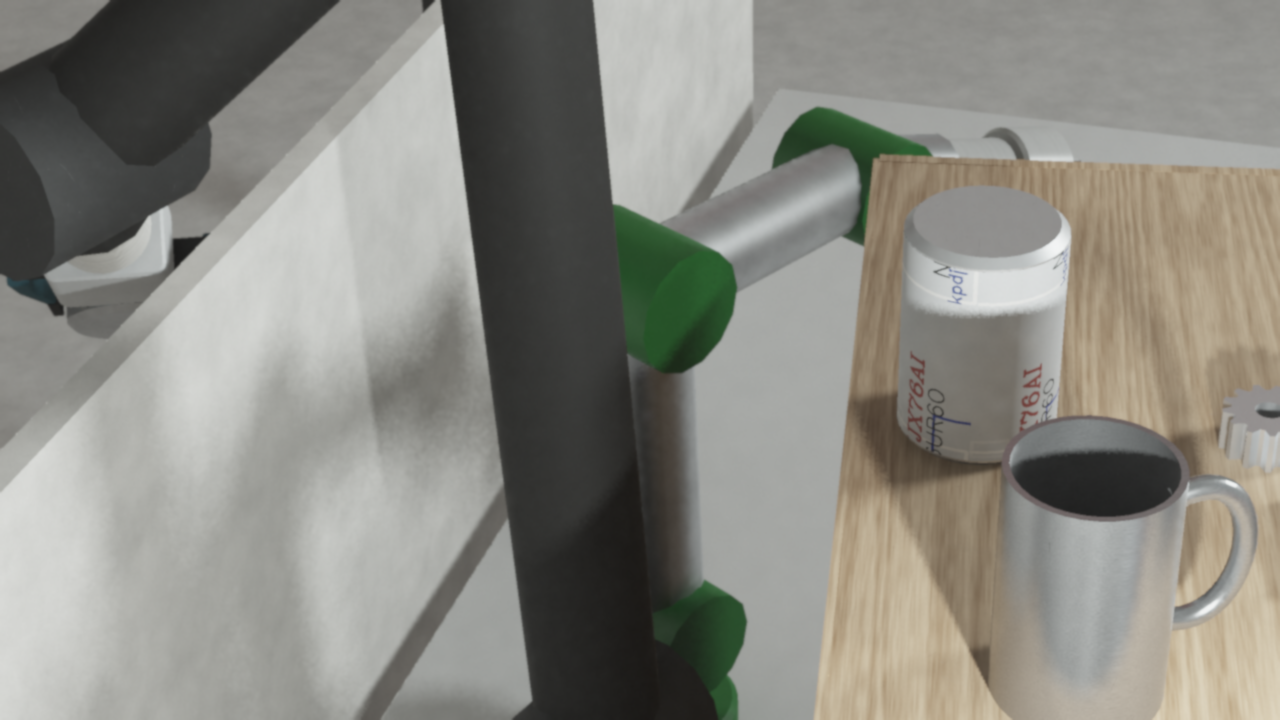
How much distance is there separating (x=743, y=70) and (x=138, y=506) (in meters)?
1.22

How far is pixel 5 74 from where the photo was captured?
3.868 feet

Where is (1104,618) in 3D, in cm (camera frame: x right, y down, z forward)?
(17.6, 9.8, 89.2)

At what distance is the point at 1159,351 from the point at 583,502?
12.86 inches

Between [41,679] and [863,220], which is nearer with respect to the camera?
[41,679]

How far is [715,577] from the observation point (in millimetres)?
1745

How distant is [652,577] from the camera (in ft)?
4.89

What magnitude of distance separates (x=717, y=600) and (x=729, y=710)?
0.10 metres

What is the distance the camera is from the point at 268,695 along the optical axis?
1514mm

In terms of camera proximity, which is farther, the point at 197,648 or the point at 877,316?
the point at 197,648

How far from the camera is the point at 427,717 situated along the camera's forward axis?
5.325 feet

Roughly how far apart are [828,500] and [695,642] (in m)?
0.34

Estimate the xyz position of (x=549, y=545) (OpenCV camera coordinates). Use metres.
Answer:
(-0.050, 0.103, 1.311)

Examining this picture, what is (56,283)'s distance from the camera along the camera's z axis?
1.35m

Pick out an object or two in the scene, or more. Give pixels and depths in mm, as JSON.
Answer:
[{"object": "can", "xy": [980, 320], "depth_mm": 1039}]

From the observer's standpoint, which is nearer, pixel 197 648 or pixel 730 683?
pixel 197 648

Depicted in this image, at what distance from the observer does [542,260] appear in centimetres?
121.7

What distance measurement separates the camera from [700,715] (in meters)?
1.42
